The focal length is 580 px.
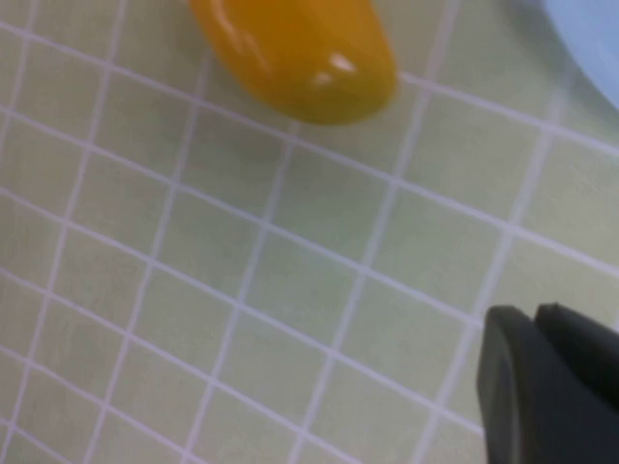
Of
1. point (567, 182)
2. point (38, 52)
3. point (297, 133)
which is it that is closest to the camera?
point (567, 182)

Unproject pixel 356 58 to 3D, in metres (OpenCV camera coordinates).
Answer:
(0.019, -0.073, 0.230)

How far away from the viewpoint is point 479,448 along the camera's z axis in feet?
0.84

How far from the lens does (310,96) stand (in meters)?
0.23

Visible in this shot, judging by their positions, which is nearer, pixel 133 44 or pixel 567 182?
pixel 567 182

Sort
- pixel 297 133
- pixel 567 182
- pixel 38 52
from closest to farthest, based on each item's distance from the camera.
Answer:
pixel 567 182, pixel 297 133, pixel 38 52

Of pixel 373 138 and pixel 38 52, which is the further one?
pixel 38 52

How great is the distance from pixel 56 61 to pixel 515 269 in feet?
0.81

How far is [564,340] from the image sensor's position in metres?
0.10

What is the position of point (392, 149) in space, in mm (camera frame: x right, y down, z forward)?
(37, -42, 256)

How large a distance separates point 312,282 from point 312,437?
0.07 m

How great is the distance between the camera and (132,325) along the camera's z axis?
0.31 meters

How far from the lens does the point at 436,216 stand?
25.3 cm

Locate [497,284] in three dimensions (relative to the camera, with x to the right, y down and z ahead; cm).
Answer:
(8.0, 1.7, 24.8)

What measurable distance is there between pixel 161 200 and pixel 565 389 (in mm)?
241

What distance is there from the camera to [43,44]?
1.005ft

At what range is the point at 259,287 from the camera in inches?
11.09

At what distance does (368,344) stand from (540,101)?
0.413ft

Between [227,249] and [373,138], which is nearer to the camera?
[373,138]

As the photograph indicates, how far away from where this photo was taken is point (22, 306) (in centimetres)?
32.7

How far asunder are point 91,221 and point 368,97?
16.1 centimetres

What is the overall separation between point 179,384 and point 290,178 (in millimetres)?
121

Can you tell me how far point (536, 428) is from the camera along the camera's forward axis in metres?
0.07
